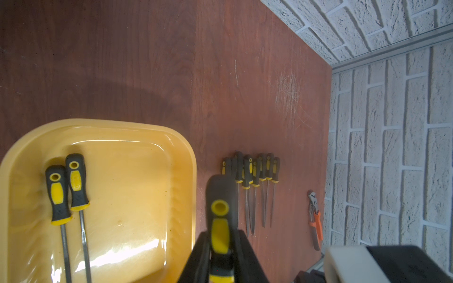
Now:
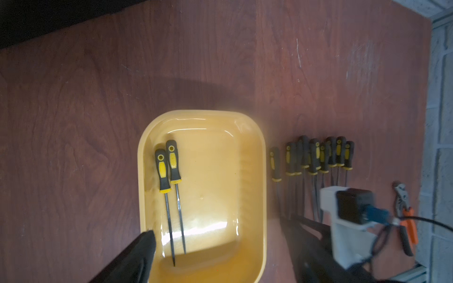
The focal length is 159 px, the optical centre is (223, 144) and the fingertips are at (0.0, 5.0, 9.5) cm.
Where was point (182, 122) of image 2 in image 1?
[96, 131]
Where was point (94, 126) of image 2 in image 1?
out of view
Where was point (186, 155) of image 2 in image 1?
[99, 172]
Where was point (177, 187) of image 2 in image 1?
[83, 215]
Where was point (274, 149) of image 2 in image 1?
[210, 164]
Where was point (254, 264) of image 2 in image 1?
out of view
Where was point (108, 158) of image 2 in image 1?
out of view
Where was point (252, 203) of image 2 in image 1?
[181, 226]
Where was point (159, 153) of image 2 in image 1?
[53, 172]
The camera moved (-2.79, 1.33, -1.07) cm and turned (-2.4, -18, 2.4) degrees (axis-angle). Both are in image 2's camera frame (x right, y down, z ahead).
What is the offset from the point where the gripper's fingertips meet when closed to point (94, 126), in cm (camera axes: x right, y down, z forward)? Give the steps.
Match in image 1: out of view, so can't triangulate
Depth by eye ≈ 21.7 cm
Right of the camera = (x - centre x) * depth / focal length = (94 - 223) * 21.7 / 159 = -17.6 cm
Down from the camera = (y - centre y) * depth / focal length = (126 - 144) * 21.7 / 159 = -2.5 cm
Offset = (right, down, depth) - fingertips = (-17.6, -2.5, 21.7) - (0.0, 5.0, 9.5) = (-17.6, -7.5, 12.2) cm
Would the fingertips close on that exact spot? no
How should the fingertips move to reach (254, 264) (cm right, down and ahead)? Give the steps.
Match in image 1: out of view, so can't triangulate
Depth by eye ≈ 23.8 cm
Right of the camera ≈ 4.7 cm
Down from the camera ≈ 16.8 cm
Offset = (right, down, depth) - fingertips = (4.7, 16.8, 23.8) - (0.0, 5.0, 9.5) = (4.7, 11.8, 14.3) cm
Would the fingertips close on that exact spot? no
